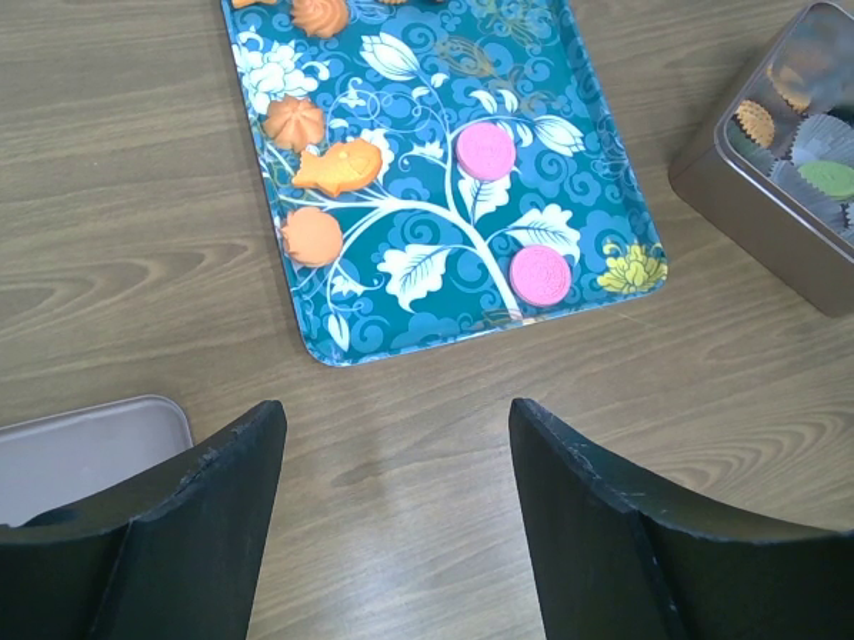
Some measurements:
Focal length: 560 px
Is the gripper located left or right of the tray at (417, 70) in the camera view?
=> left
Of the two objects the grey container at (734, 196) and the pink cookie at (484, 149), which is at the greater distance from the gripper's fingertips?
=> the grey container
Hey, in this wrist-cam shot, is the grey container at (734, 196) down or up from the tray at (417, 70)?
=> down
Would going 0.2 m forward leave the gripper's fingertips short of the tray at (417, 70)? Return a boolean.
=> true
